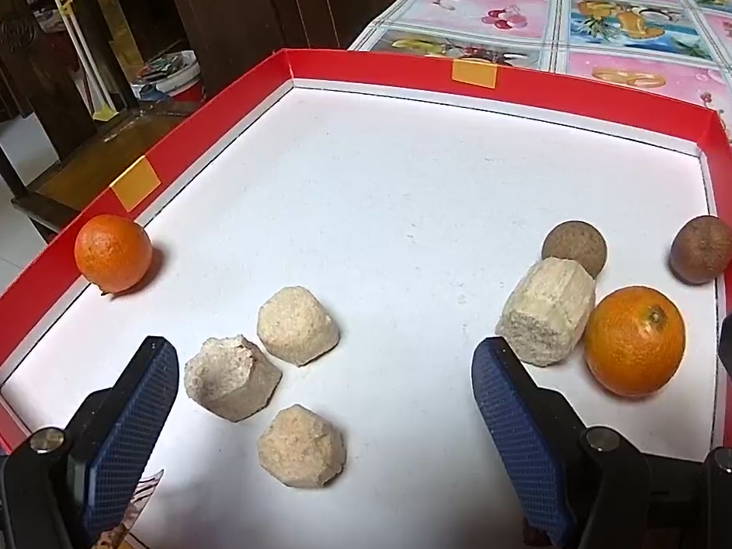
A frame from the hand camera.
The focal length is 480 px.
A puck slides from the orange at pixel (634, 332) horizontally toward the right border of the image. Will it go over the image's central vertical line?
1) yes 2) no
2

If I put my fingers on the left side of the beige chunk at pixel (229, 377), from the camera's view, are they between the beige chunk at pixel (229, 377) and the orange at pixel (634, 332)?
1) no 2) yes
1

